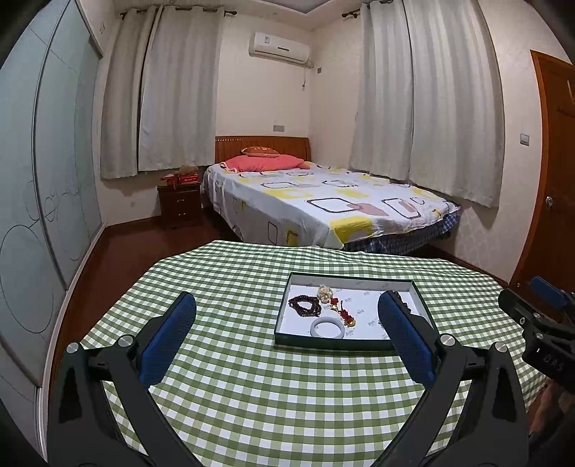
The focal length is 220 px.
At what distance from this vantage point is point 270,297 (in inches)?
20.19

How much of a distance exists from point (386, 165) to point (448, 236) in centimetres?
90.3

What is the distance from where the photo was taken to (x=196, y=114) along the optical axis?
2082 mm

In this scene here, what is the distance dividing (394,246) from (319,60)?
291.3 centimetres

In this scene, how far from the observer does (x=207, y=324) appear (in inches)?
16.28

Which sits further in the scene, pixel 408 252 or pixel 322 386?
pixel 408 252

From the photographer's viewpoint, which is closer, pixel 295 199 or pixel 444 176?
pixel 295 199

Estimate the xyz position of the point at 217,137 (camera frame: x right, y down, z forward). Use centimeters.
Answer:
(-84.0, -113.5, 239.1)

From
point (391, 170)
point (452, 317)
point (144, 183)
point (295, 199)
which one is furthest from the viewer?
point (144, 183)

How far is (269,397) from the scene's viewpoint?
273 millimetres

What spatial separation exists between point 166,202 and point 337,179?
5.482 ft

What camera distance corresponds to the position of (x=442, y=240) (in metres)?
1.646

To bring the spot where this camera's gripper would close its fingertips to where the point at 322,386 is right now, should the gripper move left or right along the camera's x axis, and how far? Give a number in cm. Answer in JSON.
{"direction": "right", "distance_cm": 5.6}

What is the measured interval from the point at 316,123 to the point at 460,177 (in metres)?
2.109

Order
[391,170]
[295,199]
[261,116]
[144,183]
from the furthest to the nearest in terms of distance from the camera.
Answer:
[261,116], [144,183], [391,170], [295,199]

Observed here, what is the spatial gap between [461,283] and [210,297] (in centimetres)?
74.4

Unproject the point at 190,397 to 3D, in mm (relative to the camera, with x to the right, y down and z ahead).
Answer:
(-154, 261, 251)

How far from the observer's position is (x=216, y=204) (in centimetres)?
204.3

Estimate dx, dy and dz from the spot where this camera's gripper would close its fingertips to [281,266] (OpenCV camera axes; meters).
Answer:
(-0.019, 0.064, 0.516)

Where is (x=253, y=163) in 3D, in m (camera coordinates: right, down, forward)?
(-0.363, -0.719, 2.232)

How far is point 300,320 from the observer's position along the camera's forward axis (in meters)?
0.440

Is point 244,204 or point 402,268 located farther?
point 244,204

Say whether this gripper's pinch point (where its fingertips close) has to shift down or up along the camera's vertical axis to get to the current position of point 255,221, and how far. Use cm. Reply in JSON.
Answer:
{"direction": "up", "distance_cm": 9.9}

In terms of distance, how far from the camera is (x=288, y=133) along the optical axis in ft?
9.527

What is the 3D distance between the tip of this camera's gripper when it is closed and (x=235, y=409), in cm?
26.9

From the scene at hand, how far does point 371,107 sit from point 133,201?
2.851 m

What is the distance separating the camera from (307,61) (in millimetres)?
2476
